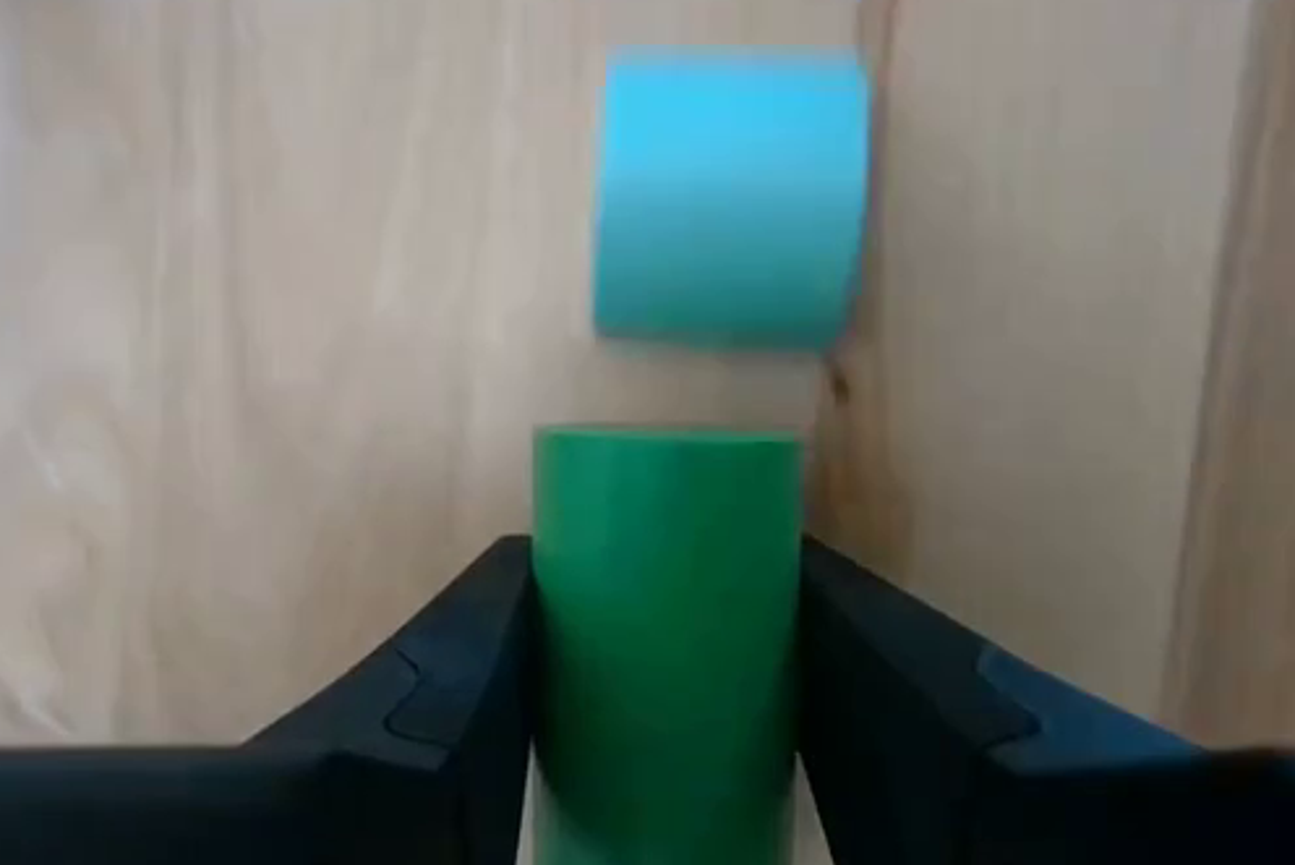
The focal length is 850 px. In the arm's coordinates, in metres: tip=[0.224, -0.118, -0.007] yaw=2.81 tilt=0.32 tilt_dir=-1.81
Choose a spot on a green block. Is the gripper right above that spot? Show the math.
Green block: pixel (672, 612)
Going straight down, the gripper lands at: (649, 586)
Error right in the image ≈ 0.001 m
Error up in the image ≈ 0.003 m
Image right, in the arm's axes = (cos(yaw), sin(yaw)) = (cos(2.81), sin(2.81)) = (-0.946, 0.326)
Image up, in the arm's axes = (-sin(yaw), cos(yaw)) = (-0.326, -0.946)
Move = error right × image right + error up × image up = 0.001 × (-0.946, 0.326) + 0.003 × (-0.326, -0.946) = (-0.002, -0.003) m
Goal = tip + move = (0.224, -0.118) + (-0.002, -0.003) = (0.222, -0.121) m
Length of the move = √((-0.002)² + (-0.003)²) = 0.004 m
Lined up (within 0.02 m)? 0.004 < 0.02, so yes
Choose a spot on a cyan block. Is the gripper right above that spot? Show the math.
Cyan block: pixel (734, 197)
Going straight down, the gripper lands at: (649, 586)
Error right in the image ≈ 0.009 m
Error up in the image ≈ 0.045 m
Image right, in the arm's axes = (cos(yaw), sin(yaw)) = (cos(2.81), sin(2.81)) = (-0.946, 0.326)
Image up, in the arm's axes = (-sin(yaw), cos(yaw)) = (-0.326, -0.946)
Move = error right × image right + error up × image up = 0.009 × (-0.946, 0.326) + 0.045 × (-0.326, -0.946) = (-0.023, -0.040) m
Goal = tip + move = (0.224, -0.118) + (-0.023, -0.040) = (0.201, -0.158) m
Length of the move = √((-0.023)² + (-0.040)²) = 0.046 m
Lined up (within 0.02 m)? 0.046 ≥ 0.02, so no
